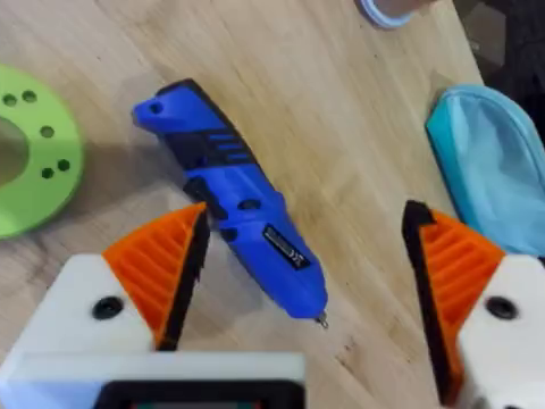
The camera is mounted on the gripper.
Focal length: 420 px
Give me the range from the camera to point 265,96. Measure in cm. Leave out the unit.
31.8

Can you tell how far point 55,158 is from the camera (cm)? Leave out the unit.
22.8

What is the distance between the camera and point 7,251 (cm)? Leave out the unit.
23.8

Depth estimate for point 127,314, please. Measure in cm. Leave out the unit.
14.4

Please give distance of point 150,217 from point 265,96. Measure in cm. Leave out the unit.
12.5

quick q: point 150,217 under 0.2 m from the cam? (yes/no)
no

